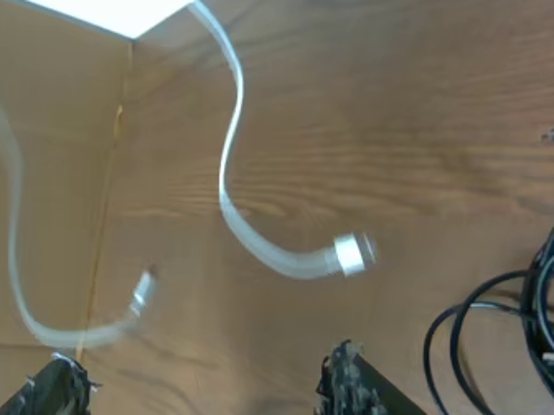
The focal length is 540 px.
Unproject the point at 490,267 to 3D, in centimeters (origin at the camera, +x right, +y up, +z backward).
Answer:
(14.9, -4.3, -40.9)

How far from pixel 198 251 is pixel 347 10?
0.343 meters

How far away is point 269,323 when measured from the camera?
57.5 centimetres

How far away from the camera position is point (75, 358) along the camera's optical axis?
94.2 centimetres

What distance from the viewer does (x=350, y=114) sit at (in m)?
0.539

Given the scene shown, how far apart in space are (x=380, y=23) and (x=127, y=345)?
587 millimetres

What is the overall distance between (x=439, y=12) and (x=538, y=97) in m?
0.124

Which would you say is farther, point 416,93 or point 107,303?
point 107,303

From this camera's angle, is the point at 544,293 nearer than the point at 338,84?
Yes

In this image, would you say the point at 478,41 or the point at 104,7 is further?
the point at 104,7

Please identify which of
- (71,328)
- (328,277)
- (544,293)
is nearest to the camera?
(544,293)

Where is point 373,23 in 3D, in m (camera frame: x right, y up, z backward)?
(0.090, 0.177, -0.534)

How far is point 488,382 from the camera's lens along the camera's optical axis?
1.296 ft

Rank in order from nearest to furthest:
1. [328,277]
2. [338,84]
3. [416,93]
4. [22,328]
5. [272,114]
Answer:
[416,93] < [328,277] < [338,84] < [272,114] < [22,328]

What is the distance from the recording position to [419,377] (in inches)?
17.12

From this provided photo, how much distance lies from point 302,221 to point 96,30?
64.2 centimetres

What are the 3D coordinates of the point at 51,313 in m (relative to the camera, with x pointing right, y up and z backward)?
(-0.405, -0.192, -0.914)

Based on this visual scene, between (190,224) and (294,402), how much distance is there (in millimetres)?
294

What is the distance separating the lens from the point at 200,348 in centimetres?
66.4

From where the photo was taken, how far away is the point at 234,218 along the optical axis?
0.654 meters

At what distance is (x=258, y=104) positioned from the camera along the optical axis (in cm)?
65.8

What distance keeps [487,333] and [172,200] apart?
497 mm

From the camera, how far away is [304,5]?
2.043 ft
